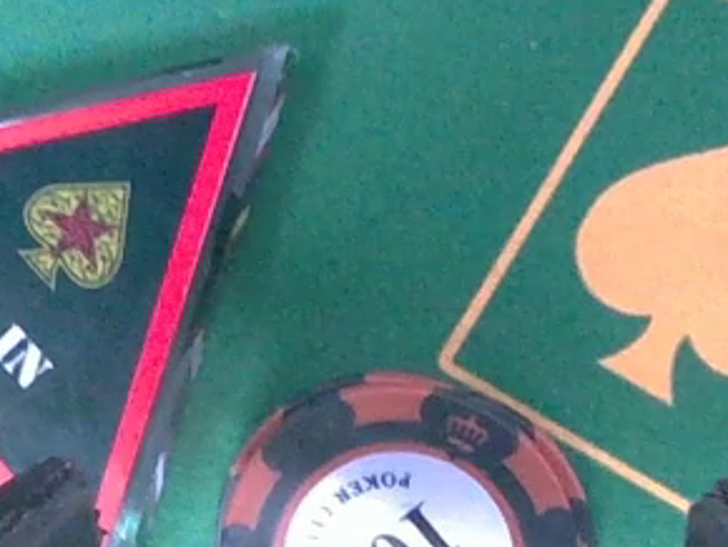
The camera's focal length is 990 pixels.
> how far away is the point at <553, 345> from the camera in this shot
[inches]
Around 4.6in.
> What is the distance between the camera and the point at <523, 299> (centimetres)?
Around 11.7cm.
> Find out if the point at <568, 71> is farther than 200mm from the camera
No.
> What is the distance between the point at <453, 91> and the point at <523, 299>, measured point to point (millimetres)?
Around 26mm.
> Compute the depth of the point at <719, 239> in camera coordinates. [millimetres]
Around 114mm.
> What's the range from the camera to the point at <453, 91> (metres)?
Around 0.113m.
